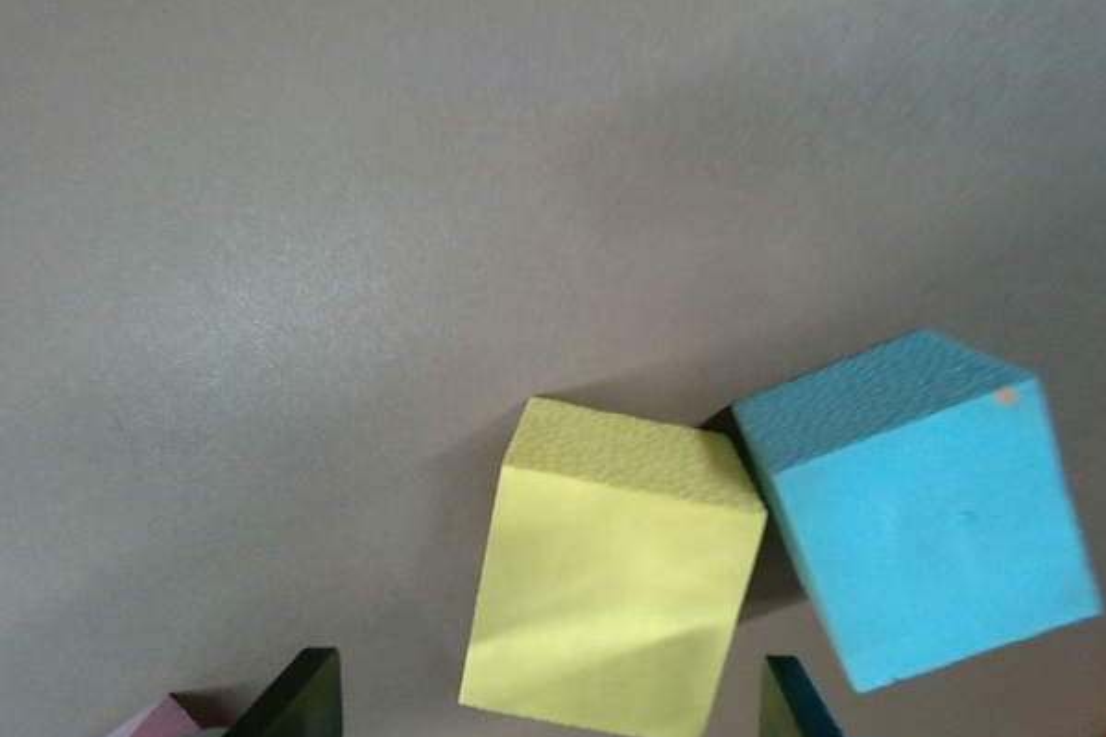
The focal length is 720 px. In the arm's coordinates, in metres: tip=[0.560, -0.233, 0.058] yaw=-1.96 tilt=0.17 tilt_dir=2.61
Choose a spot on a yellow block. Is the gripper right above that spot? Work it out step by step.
Yellow block: pixel (613, 575)
Going straight down, the gripper lands at: (553, 680)
Gap right in the image ≈ 0.015 m
Gap up in the image ≈ 0.028 m
Image right, in the arm's axes = (cos(yaw), sin(yaw)) = (cos(-1.96), sin(-1.96)) = (-0.379, -0.925)
Image up, in the arm's axes = (-sin(yaw), cos(yaw)) = (0.925, -0.379)
Move = gap right · image right + gap up · image up = 0.015 · (-0.379, -0.925) + 0.028 · (0.925, -0.379) = (0.020, -0.024) m
Target = tip + move = (0.560, -0.233) + (0.020, -0.024) = (0.580, -0.257) m
Distance to move = √(0.020² + (-0.024)²) = 0.031 m
Lined up (within 0.02 m)? 0.031 ≥ 0.02, so no
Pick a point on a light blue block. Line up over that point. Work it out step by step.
Light blue block: pixel (920, 508)
Going straight down, the gripper lands at: (553, 680)
Gap right in the image ≈ 0.082 m
Gap up in the image ≈ 0.042 m
Image right, in the arm's axes = (cos(yaw), sin(yaw)) = (cos(-1.96), sin(-1.96)) = (-0.379, -0.925)
Image up, in the arm's axes = (-sin(yaw), cos(yaw)) = (0.925, -0.379)
Move = gap right · image right + gap up · image up = 0.082 · (-0.379, -0.925) + 0.042 · (0.925, -0.379) = (0.008, -0.092) m
Target = tip + move = (0.560, -0.233) + (0.008, -0.092) = (0.568, -0.325) m
Distance to move = √(0.008² + (-0.092)²) = 0.092 m
Lined up before moving (within 0.02 m)? 0.092 ≥ 0.02, so no
